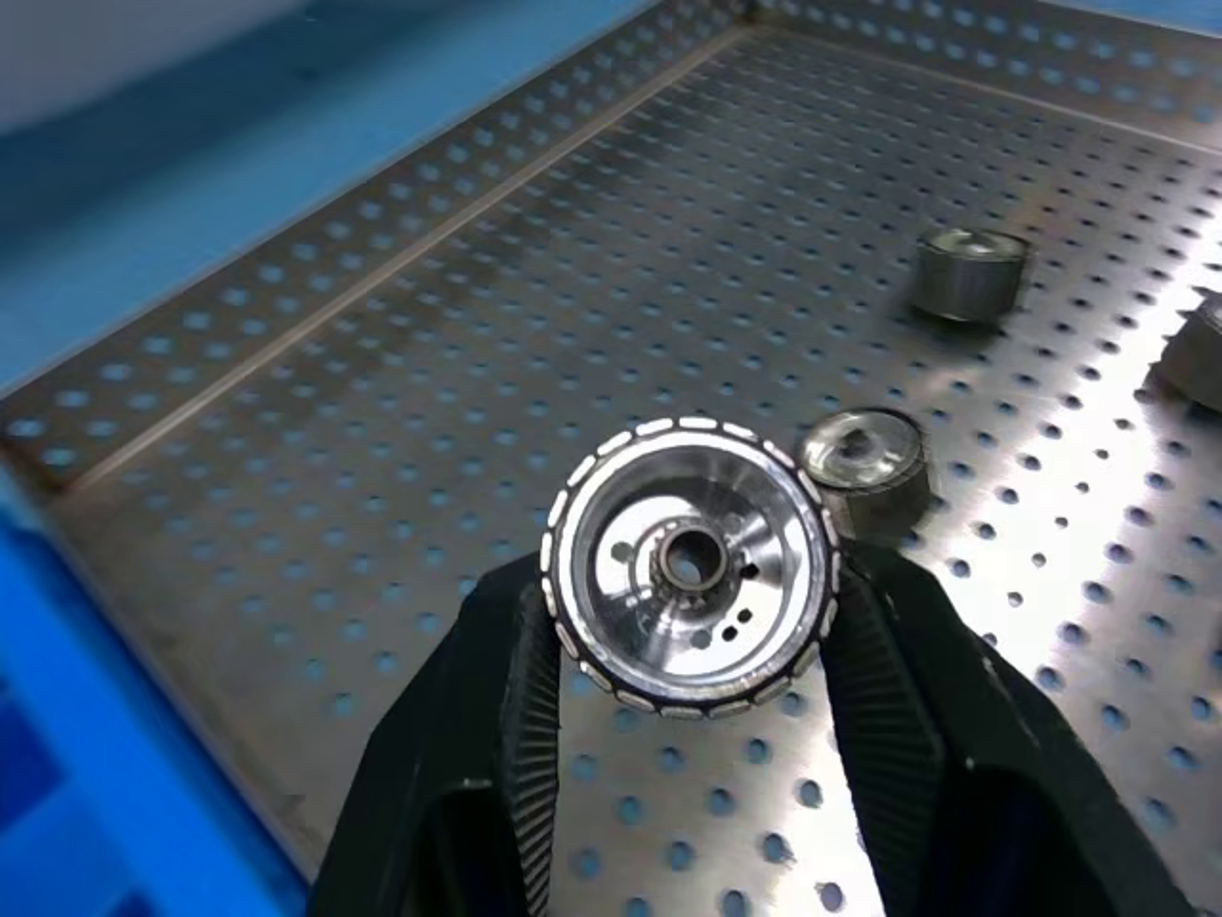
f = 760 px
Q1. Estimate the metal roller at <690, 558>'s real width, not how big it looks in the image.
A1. 3.6 centimeters

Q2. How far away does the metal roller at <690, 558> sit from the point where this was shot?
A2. 9.9 centimeters

